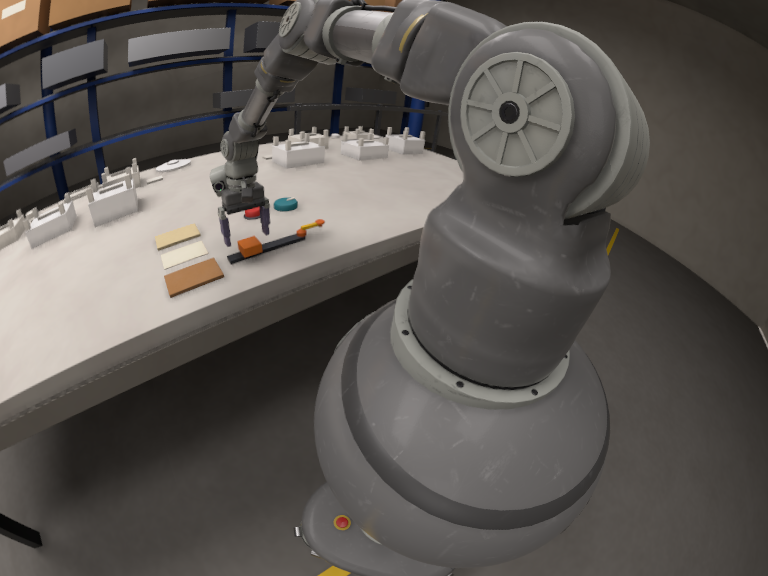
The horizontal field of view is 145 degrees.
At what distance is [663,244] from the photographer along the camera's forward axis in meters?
3.79

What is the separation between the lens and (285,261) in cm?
71.6

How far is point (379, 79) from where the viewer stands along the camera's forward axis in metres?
7.22

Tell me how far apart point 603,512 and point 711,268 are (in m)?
5.51

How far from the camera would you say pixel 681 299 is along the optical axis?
8.210 feet

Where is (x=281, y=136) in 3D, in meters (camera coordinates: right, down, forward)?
(-2.305, -3.407, 5.970)

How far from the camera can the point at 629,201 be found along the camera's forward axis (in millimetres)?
4082

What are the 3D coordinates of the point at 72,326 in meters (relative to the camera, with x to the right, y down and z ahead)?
(-0.712, 0.088, 0.426)

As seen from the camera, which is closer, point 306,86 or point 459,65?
point 459,65

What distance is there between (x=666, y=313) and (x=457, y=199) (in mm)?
3557

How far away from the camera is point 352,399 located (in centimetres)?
23.0

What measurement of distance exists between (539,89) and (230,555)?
51.33 inches

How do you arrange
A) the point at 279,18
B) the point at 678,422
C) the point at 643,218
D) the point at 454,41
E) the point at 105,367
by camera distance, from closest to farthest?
the point at 454,41, the point at 105,367, the point at 678,422, the point at 643,218, the point at 279,18

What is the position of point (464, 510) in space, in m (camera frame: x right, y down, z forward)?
(0.055, 0.151, 0.162)

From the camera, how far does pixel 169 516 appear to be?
0.70m

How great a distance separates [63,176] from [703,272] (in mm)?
10154

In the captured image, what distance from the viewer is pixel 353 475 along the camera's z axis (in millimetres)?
201

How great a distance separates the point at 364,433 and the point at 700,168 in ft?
20.59

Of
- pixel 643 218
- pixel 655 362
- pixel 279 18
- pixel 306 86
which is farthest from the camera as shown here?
pixel 306 86

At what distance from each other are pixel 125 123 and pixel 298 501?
6.76 m

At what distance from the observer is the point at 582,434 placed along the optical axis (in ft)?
0.61

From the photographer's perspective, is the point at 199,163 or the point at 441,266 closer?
the point at 441,266

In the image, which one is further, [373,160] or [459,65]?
[373,160]
